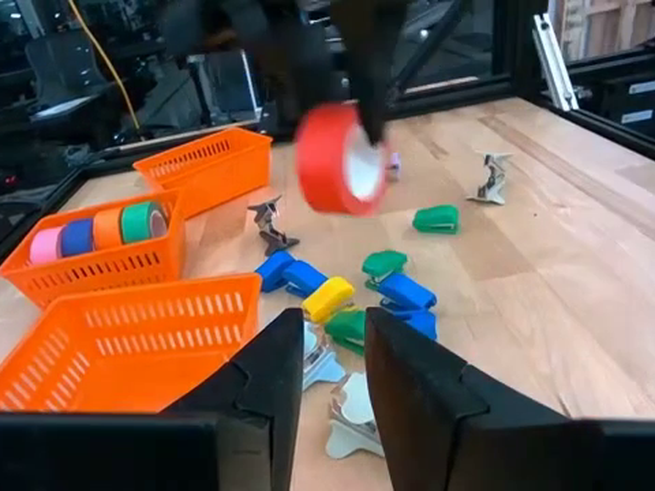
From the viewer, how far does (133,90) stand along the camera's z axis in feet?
8.710

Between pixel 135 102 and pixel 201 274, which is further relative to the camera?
pixel 135 102

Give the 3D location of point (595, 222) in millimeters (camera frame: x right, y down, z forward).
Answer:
(228, -19, 396)

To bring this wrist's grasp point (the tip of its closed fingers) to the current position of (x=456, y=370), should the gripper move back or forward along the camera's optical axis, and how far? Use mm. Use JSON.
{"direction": "back", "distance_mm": 36}

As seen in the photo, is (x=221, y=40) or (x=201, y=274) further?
(x=201, y=274)

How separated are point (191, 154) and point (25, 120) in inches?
75.83

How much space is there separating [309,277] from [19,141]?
7.805 ft

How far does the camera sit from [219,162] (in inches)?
20.42

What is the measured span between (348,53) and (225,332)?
196 millimetres

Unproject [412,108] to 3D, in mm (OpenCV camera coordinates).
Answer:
(136, -223, 733)

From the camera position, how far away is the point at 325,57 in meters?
0.243

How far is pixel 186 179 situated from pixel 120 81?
240.4 cm

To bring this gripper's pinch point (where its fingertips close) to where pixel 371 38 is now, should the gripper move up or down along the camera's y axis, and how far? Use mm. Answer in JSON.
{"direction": "up", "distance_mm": 118}

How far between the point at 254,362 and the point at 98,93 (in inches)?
104.90

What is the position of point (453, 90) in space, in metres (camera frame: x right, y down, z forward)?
(0.207, -0.257, 0.752)

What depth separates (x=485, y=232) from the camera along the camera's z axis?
408 millimetres

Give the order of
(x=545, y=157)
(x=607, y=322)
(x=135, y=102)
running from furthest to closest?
(x=135, y=102), (x=545, y=157), (x=607, y=322)

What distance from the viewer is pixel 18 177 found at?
2650mm

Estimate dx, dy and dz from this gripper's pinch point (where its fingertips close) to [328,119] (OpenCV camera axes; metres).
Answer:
(-0.001, -0.087, 0.127)

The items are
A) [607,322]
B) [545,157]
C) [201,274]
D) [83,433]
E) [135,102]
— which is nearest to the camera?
[83,433]

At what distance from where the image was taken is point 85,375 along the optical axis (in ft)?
0.994

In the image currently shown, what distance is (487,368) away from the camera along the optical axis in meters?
0.276

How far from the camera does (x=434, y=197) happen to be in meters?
0.481

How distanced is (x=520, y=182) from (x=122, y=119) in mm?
2499

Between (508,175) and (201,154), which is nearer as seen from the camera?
(508,175)

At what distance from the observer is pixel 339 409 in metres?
0.243

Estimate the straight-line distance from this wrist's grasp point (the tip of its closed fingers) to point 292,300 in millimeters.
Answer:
254
